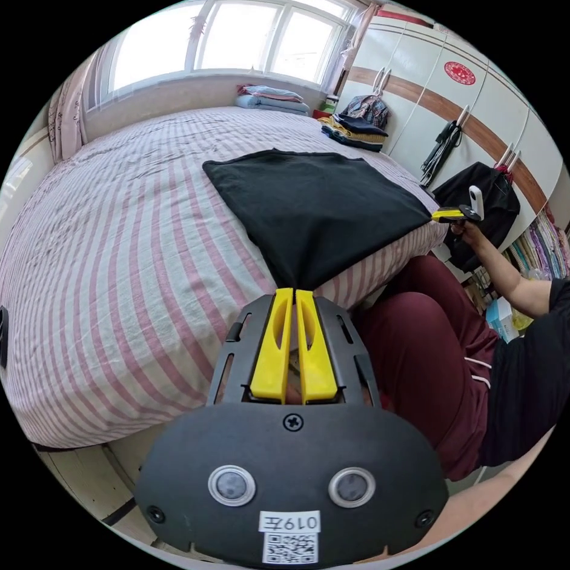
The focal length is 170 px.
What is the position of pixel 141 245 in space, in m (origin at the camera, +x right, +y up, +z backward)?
(-0.207, 0.058, -0.191)

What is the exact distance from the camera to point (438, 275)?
0.33 meters

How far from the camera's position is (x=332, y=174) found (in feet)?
1.29

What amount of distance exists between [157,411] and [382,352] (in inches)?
14.70

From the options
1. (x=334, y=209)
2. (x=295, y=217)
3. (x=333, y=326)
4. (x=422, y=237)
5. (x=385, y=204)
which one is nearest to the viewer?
(x=333, y=326)

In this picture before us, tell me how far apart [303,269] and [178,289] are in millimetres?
152

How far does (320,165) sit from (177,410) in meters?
0.63

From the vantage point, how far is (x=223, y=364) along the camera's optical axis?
0.231 ft

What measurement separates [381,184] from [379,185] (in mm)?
27

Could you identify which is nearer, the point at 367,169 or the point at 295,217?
the point at 295,217

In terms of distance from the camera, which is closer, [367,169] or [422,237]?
[422,237]

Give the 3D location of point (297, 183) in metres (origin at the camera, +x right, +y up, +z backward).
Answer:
(0.025, 0.213, -0.324)

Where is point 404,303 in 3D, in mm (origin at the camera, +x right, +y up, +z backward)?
(219, -32, -265)

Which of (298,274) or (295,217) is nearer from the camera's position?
(298,274)

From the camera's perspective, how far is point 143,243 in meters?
0.19

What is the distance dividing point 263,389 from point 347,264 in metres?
0.22

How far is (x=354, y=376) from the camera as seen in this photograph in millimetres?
64

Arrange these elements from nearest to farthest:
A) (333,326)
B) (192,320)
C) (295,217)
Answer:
1. (333,326)
2. (192,320)
3. (295,217)

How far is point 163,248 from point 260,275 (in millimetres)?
143

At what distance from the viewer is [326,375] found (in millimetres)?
66

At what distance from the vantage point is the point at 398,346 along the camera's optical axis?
23.9 centimetres

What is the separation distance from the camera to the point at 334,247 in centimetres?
24.6

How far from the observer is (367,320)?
12.47 inches
